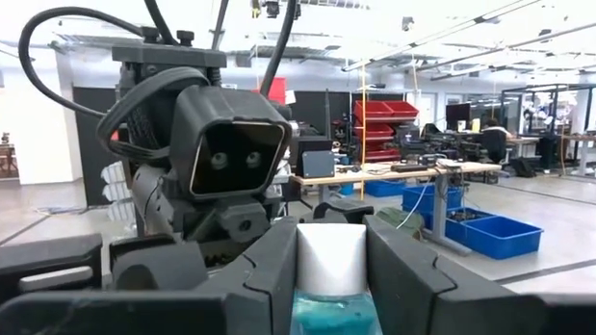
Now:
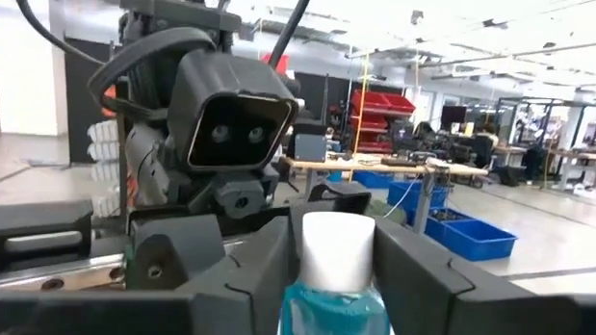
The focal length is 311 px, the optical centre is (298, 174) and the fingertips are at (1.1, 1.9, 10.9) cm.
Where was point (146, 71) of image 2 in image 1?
[144, 115]
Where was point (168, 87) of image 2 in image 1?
[166, 126]
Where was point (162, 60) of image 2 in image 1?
[157, 101]
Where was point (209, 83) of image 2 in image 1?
[204, 114]
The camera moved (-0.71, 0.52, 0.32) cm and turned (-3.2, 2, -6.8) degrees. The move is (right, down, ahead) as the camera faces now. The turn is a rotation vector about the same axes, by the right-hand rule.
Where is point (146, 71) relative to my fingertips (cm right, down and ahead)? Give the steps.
In image 1: (144, 115)
Lens distortion: small
With the camera's turn undone = (144, 115) rotated by (3.2, -2, 6.8) degrees = (137, 76)
Shift in x = 137 - 146 = -9 px, too small to triangulate
Depth by eye ~ 16.7 cm
Right of the camera = (x - centre x) * depth / focal length = (146 - 298) * 16.7 / 311 = -8.2 cm
Down from the camera = (y - centre y) * depth / focal length = (71 - 174) * 16.7 / 311 = -5.5 cm
From the fingertips = (right, down, depth) - fingertips = (-8.2, -5.5, 16.7) - (1.1, 1.9, 10.9) = (-9.3, -7.4, 5.8) cm
Would the fingertips close on that exact spot? no
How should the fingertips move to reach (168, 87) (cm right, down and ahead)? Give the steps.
In image 1: (166, 126)
Lens distortion: small
With the camera's turn undone = (166, 126) rotated by (3.2, -2, 6.8) degrees = (159, 91)
Shift in x = 159 - 168 = -9 px, too small to triangulate
Depth by eye ~ 17.2 cm
Right of the camera = (x - centre x) * depth / focal length = (168 - 298) * 17.2 / 311 = -7.2 cm
Down from the camera = (y - centre y) * depth / focal length = (87 - 174) * 17.2 / 311 = -4.8 cm
From the fingertips = (right, down, depth) - fingertips = (-7.2, -4.8, 17.2) - (1.1, 1.9, 10.9) = (-8.3, -6.7, 6.3) cm
Would the fingertips close on that exact spot? no
